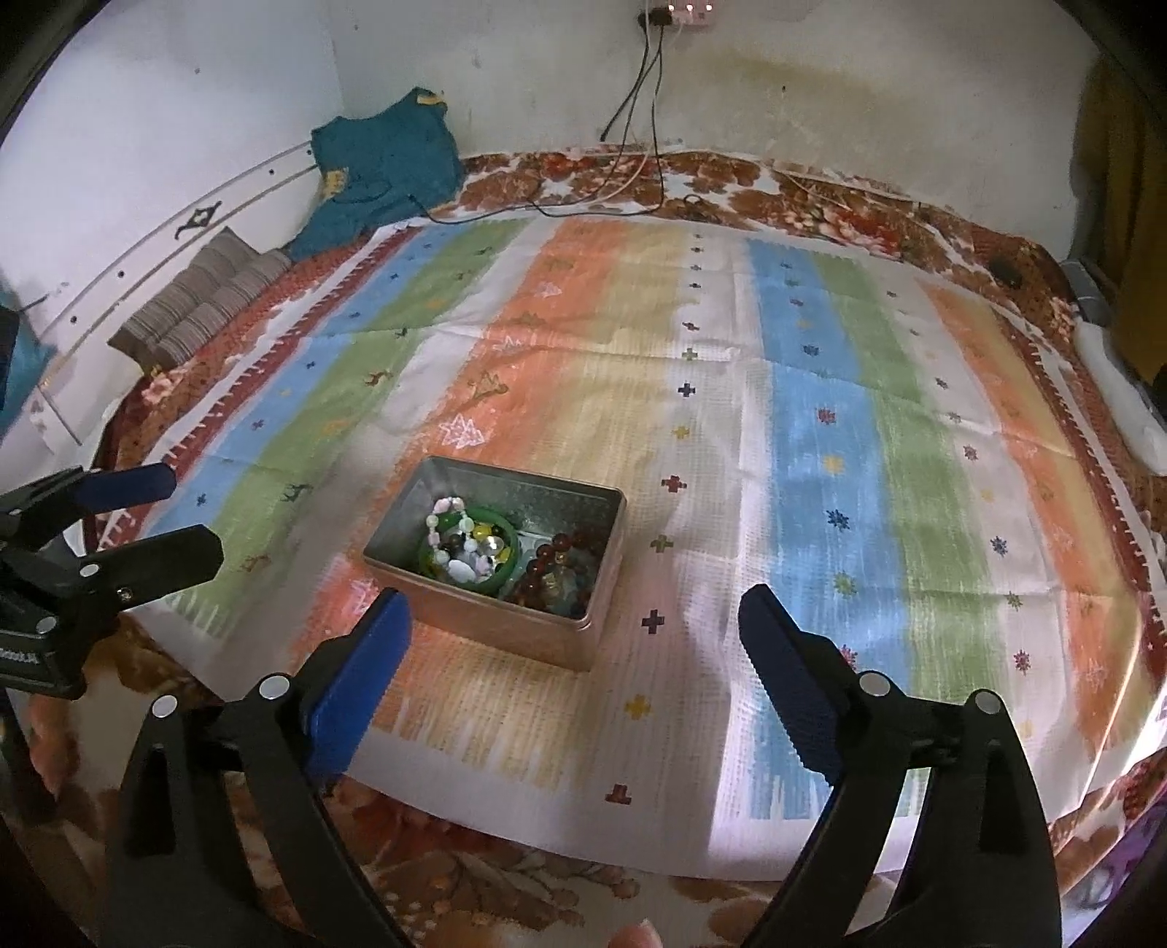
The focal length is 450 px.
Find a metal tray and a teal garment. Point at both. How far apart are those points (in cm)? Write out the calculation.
Metal tray: at (540, 504), depth: about 29.3 cm
Teal garment: at (399, 152), depth: about 83.8 cm
Gap in the image plane: about 93.4 cm
Depth gap = 83.8 - 29.3 = 54.5 cm
Straight-line distance = sqrt(gap in the image plane^2 + depth gap^2) = sqrt(93.4^2 + 54.5^2) = 108.1 cm
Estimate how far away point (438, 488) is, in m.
0.309
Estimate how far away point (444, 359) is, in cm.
46.1
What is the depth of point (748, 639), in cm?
10.6
